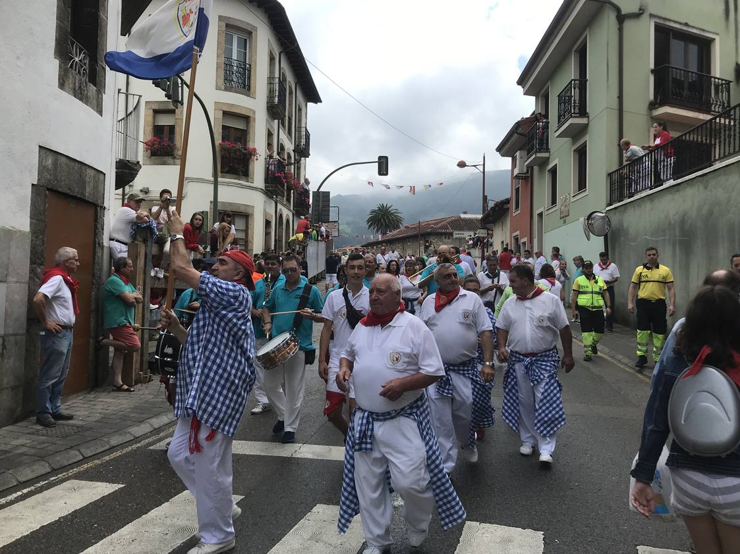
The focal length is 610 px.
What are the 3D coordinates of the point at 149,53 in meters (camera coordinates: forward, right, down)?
(5.77, -2.10, -2.12)

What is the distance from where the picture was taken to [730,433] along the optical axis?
2442 millimetres

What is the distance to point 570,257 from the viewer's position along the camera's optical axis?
69.7 feet

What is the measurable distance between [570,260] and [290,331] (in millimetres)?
16731

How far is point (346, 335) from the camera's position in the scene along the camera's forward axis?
6.11 metres

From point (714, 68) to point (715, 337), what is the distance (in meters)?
20.0

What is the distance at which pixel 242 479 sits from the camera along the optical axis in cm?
505

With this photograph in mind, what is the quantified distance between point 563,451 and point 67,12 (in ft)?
25.4

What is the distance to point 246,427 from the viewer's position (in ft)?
22.5

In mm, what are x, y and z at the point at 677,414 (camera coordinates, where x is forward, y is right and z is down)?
(2585, 1289, 575)

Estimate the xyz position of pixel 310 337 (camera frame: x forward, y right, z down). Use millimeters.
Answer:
(6840, -663, 681)

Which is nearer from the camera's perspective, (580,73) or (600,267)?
(600,267)

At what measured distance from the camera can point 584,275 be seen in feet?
37.7

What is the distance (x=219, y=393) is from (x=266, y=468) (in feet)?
6.02

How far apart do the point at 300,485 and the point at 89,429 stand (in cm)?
284

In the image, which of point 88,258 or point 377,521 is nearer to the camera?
point 377,521

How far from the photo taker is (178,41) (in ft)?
18.4

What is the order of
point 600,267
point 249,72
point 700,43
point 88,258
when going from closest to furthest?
point 88,258 → point 600,267 → point 700,43 → point 249,72

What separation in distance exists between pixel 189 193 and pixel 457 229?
48.5 m

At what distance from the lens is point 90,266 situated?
853cm

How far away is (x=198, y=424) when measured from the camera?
3.76 meters

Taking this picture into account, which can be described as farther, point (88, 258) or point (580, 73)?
point (580, 73)

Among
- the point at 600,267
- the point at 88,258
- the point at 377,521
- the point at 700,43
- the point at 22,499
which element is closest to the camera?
the point at 377,521
